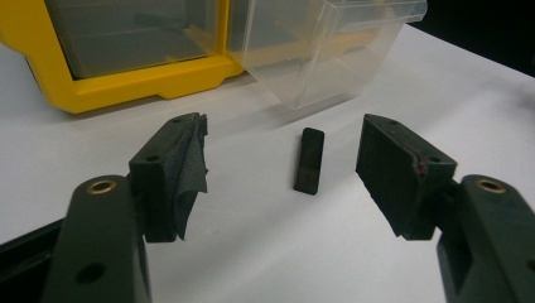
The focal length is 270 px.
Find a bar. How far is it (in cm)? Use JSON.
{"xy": [309, 159], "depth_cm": 20.0}
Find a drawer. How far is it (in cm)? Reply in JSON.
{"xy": [322, 47], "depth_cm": 17.8}
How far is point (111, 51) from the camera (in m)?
0.194
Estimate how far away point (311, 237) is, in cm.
16.3
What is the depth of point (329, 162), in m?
0.214
